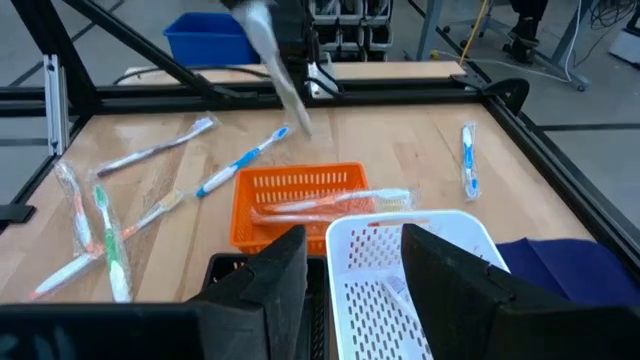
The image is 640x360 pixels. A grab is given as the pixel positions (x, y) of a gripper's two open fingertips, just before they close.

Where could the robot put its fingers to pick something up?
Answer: [[95, 244], [130, 231]]

